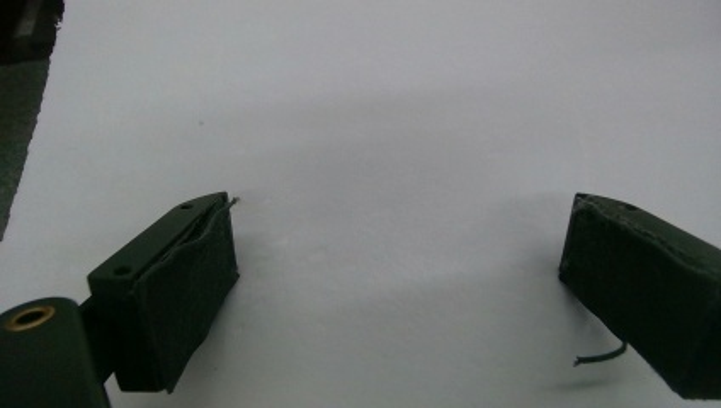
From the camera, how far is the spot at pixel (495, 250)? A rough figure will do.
12 cm from the camera.
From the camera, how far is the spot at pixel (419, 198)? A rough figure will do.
13 cm from the camera.
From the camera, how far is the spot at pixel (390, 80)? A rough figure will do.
15 cm from the camera.
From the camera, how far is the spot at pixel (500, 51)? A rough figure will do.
16 cm from the camera.
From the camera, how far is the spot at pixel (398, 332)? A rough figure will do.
11 cm from the camera.
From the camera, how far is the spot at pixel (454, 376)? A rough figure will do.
10 cm from the camera.
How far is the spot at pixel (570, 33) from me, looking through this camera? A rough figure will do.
Around 16 cm.
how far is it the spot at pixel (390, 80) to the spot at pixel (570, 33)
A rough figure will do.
About 9 cm.
